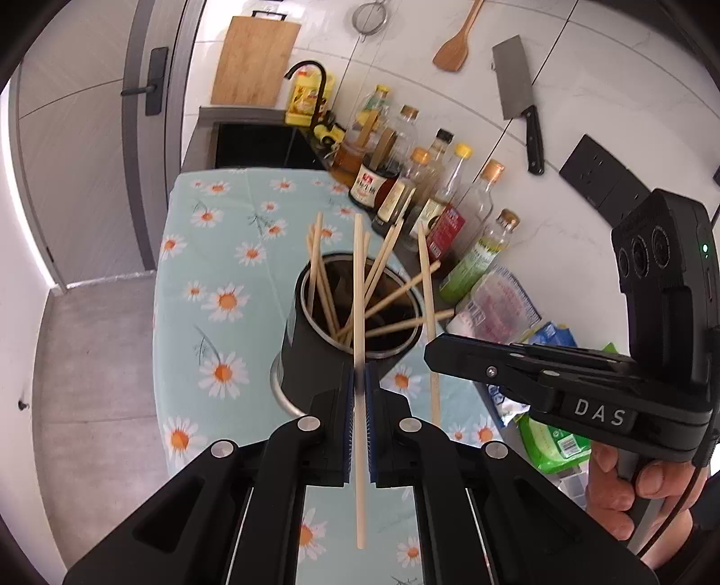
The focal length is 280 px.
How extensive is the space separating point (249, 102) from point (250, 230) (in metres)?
0.723

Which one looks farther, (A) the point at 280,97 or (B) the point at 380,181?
(A) the point at 280,97

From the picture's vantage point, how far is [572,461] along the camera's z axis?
0.299m

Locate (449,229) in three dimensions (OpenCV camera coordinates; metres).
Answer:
(0.160, -0.130, 0.478)

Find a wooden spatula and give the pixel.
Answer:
(455,45)

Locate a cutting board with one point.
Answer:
(257, 59)

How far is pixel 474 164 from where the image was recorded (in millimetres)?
465

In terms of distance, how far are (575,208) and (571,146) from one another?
0.336 feet

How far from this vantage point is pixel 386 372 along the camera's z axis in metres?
0.218

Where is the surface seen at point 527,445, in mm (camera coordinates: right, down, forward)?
(277, 241, 359)

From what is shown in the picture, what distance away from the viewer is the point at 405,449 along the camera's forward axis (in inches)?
2.88

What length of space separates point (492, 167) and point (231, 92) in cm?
92.3

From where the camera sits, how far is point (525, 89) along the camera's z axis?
0.307m

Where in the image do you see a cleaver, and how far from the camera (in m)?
[518,95], 0.326 m

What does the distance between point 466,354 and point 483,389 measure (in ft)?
1.119

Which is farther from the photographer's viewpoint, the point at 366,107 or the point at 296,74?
the point at 296,74

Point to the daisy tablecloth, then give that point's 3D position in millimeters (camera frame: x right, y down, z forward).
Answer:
(225,252), at (-219, -78, 405)

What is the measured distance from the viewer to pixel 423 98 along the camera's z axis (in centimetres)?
53.4

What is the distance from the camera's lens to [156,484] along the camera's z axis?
2.270 ft

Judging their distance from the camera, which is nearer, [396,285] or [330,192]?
[396,285]

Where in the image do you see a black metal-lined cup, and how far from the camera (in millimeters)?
(315, 342), 190 millimeters

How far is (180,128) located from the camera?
74.6 centimetres
